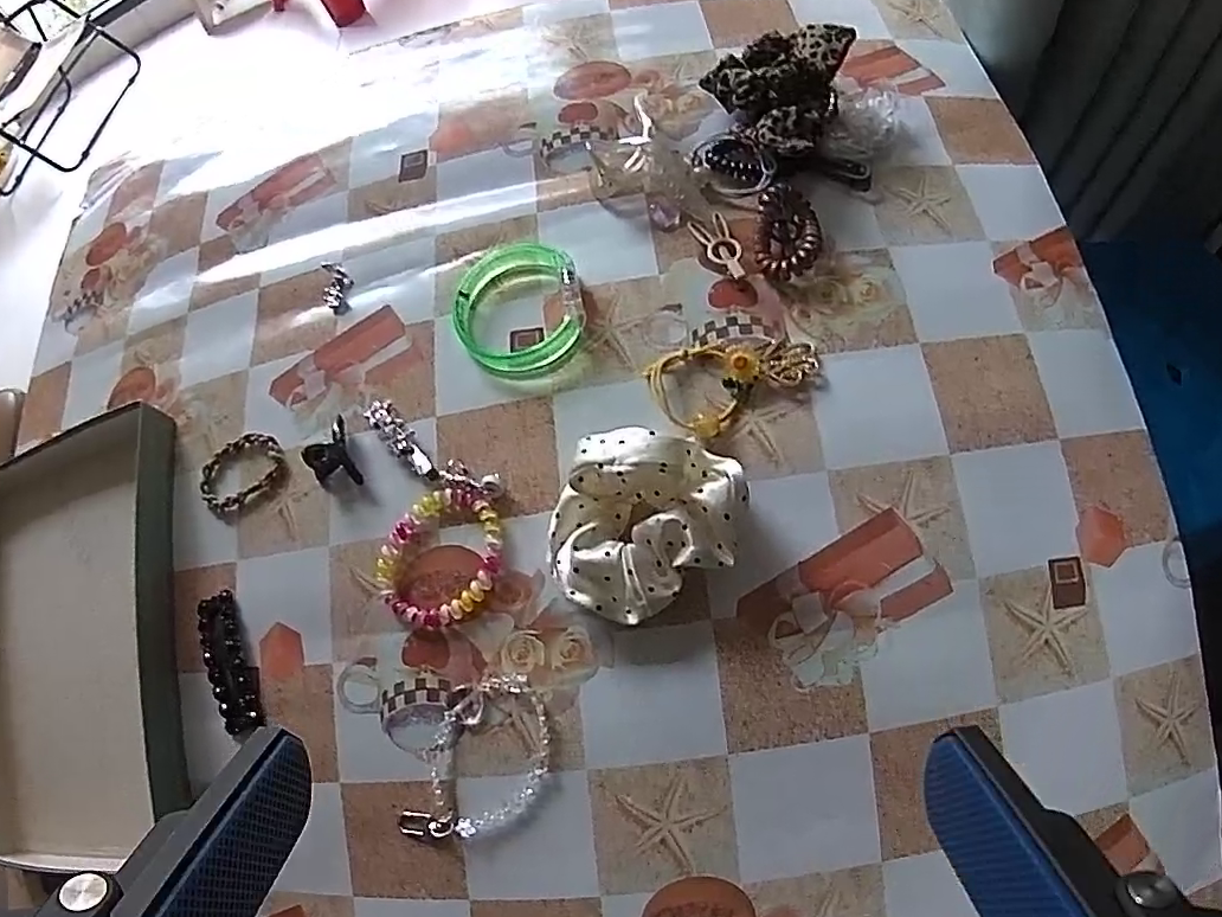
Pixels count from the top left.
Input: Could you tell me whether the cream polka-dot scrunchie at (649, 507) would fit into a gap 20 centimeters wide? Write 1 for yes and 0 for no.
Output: 1
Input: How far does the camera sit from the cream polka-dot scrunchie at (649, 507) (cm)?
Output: 33.2
